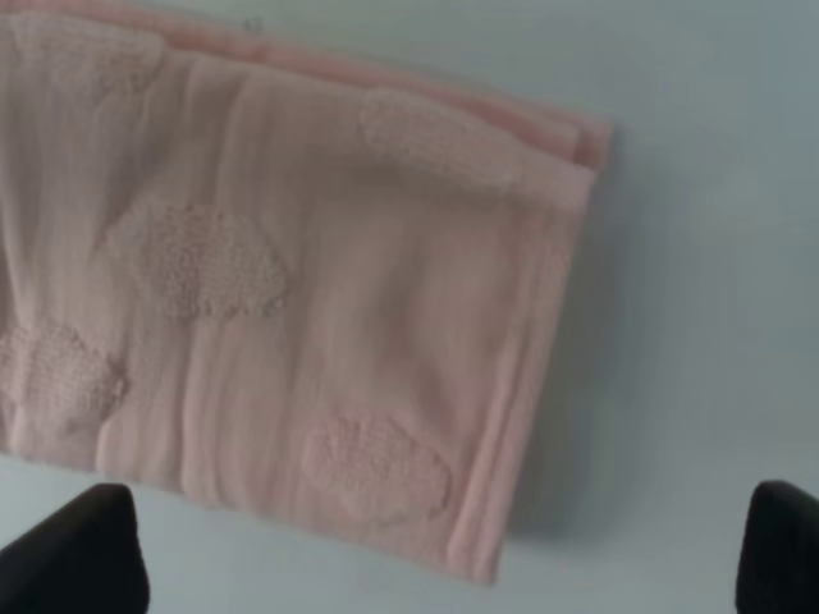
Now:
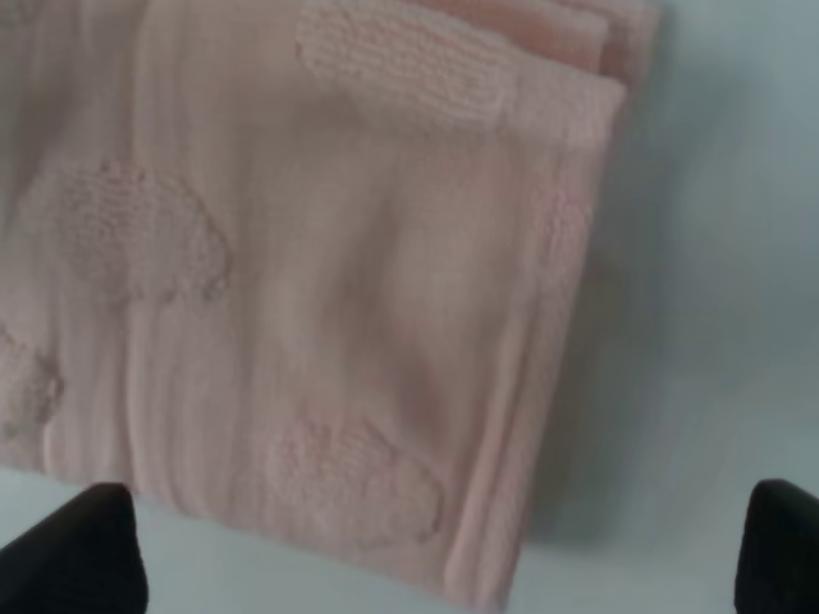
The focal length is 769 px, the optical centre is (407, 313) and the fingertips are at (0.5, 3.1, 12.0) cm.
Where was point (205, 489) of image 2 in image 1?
[246, 477]
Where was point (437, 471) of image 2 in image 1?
[446, 458]
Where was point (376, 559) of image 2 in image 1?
[391, 536]
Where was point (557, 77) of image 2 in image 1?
[547, 162]
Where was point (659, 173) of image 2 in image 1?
[616, 240]
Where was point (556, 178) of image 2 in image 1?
[545, 234]
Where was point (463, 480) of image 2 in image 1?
[468, 466]
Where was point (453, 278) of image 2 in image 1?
[464, 306]
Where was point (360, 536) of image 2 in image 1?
[380, 514]
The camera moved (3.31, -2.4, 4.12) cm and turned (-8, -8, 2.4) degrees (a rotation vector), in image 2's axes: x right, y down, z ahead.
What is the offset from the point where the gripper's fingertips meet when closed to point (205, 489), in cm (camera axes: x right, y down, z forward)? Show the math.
In image 1: (246, 477)
Lens distortion: small
Without the rotation = (246, 477) rotated by (8, 8, -2.4) degrees = (362, 369)
Disparity in x = 362 - 205 = 157 px
Pixels from centre = 362 - 407 = -45 px
Depth = (focal length · move right - pixels from centre · move ahead) / disparity = (769 · 3.31 - (-45) · 4.12) / 157 = (2545.39 - (-185.4)) / 157 = 2730.79 / 157 = 17.4 cm
Right of the camera = (x - centre x) · depth / focal length = (205 - 407) · 17.4 / 769 = -4.6 cm
Down from the camera = (y - centre y) · depth / focal length = (489 - 313) · 17.4 / 769 = 4.0 cm
Offset = (right, down, depth) - fingertips = (-4.6, 4.0, 17.4) - (0.5, 3.1, 12.0) = (-5.1, 0.9, 5.4) cm
Between the fingers? no
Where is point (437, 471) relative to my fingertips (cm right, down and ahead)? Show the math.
In image 1: (446, 458)
Lens distortion: small
Without the rotation = (446, 458) rotated by (8, 8, -2.4) degrees = (558, 346)
Disparity in y = 346 - 471 = -125 px
Pixels from centre = 346 - 313 = 33 px
Depth = (focal length · move down - pixels from centre · move ahead) / disparity = (769 · (-2.4) - 33 · 4.12) / (-125) = (-1845.6 - 135.96) / (-125) = -1981.56 / (-125) = 15.9 cm
Right of the camera = (x - centre x) · depth / focal length = (437 - 407) · 15.9 / 769 = 0.6 cm
Down from the camera = (y - centre y) · depth / focal length = (471 - 313) · 15.9 / 769 = 3.3 cm
Offset = (right, down, depth) - fingertips = (0.6, 3.3, 15.9) - (0.5, 3.1, 12.0) = (0.1, 0.2, 3.9) cm
Between the fingers? no
